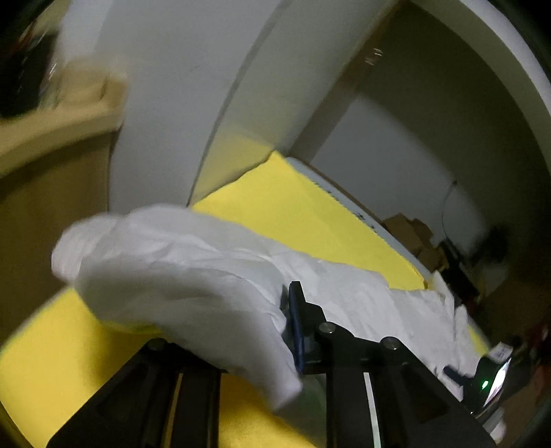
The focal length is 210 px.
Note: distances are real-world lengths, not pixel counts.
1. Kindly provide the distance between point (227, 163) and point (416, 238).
~1.63 m
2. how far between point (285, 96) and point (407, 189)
~1.74 m
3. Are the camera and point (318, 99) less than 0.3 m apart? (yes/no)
No
